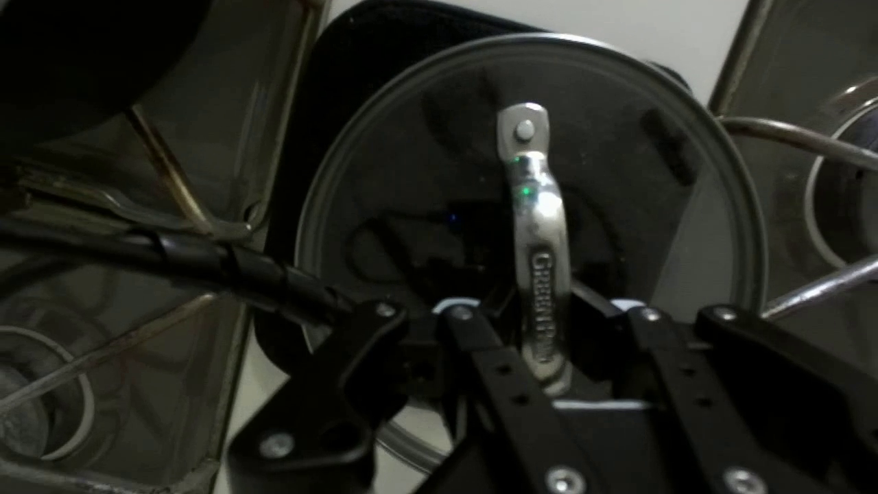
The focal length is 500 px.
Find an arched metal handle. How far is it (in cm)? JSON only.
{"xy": [538, 219], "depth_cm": 14.1}
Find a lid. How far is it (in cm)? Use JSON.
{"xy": [426, 158], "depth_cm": 18.8}
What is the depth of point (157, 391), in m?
0.26
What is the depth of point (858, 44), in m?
0.23
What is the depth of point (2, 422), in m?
0.23
